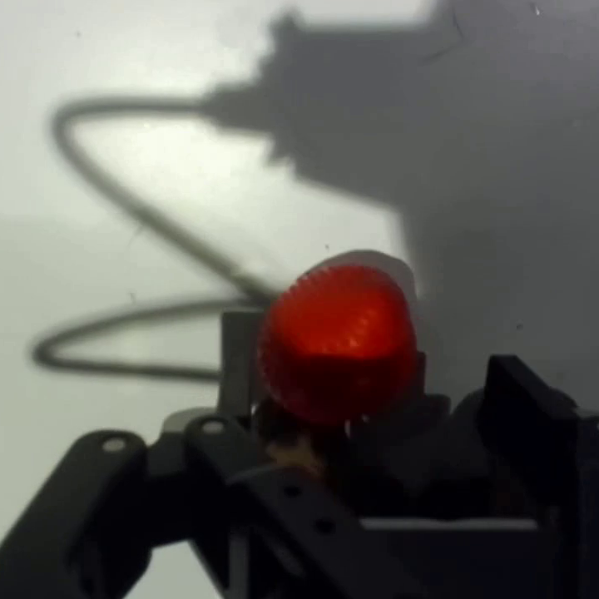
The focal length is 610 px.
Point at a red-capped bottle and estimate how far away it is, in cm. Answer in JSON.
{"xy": [341, 344], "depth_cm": 15.9}
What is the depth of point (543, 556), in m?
0.090
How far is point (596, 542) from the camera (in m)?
0.083
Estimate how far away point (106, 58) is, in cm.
18.1
